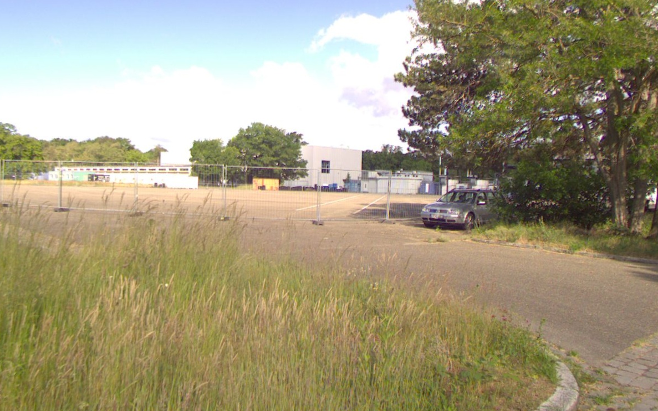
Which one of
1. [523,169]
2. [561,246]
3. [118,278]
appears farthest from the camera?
[523,169]

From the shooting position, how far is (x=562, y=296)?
8250mm

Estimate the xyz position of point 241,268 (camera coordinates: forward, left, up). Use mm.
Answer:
(6861, 1104, -767)

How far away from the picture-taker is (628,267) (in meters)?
11.8

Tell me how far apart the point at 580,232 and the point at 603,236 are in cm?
115

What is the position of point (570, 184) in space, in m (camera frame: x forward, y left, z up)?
(17.23, -7.00, 0.62)

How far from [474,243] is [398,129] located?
10582 millimetres

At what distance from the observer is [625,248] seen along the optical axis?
14.2 meters

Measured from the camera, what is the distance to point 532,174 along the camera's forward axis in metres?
17.4

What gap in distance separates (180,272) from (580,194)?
588 inches

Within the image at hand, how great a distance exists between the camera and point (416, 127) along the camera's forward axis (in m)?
24.8

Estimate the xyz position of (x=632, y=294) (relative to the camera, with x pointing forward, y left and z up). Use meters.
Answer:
(8.72, -4.38, -1.24)

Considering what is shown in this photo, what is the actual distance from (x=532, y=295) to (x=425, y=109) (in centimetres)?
1941

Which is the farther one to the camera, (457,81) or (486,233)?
(457,81)

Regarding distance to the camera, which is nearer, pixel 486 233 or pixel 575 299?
pixel 575 299

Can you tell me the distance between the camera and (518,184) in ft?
60.1

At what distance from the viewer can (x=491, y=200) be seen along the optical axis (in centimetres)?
2140

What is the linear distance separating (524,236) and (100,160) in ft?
49.2

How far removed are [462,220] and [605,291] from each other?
1099cm

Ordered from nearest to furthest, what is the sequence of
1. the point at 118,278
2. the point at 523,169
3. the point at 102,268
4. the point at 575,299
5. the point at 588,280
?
the point at 102,268
the point at 118,278
the point at 575,299
the point at 588,280
the point at 523,169

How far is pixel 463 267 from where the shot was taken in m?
10.6

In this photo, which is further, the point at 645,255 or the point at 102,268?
the point at 645,255

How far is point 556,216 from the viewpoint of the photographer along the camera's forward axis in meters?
19.7
